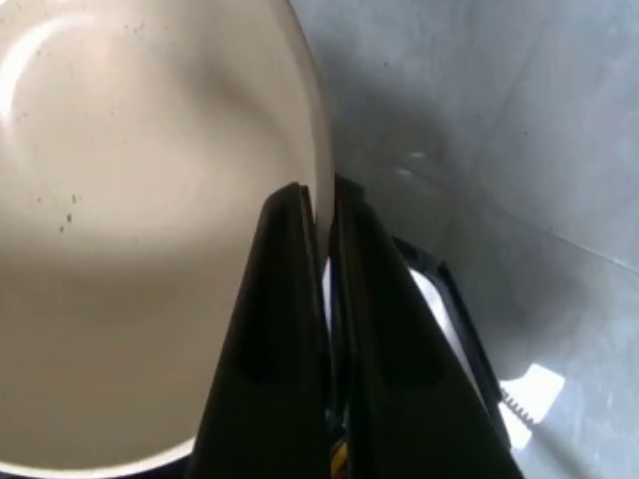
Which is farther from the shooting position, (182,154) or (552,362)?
(552,362)

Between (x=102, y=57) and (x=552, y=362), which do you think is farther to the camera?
(x=552, y=362)

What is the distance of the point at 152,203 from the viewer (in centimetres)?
18.5

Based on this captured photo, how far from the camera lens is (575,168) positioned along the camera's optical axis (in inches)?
24.51

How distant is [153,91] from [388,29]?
0.509 metres

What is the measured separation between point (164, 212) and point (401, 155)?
1.661ft

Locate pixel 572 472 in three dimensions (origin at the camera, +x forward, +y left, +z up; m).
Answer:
(0.686, -0.284, -0.264)

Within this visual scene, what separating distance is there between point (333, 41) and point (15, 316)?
544 millimetres

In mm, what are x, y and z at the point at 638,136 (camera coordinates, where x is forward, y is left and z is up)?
(603, -317, 104)

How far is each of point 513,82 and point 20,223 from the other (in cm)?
54.9

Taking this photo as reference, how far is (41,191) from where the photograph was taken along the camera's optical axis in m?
0.187

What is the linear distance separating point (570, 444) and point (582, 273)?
19.8cm

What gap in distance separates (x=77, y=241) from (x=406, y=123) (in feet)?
1.685

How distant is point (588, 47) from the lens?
0.596m

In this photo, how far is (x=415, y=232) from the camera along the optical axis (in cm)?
68.0

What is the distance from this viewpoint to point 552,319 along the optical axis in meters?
0.658

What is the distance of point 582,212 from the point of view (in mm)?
630

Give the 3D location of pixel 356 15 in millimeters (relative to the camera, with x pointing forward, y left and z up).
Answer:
(638, -40, 247)

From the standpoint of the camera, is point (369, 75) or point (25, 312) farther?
point (369, 75)

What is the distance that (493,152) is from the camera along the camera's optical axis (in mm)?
638

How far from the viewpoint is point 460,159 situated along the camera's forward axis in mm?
648
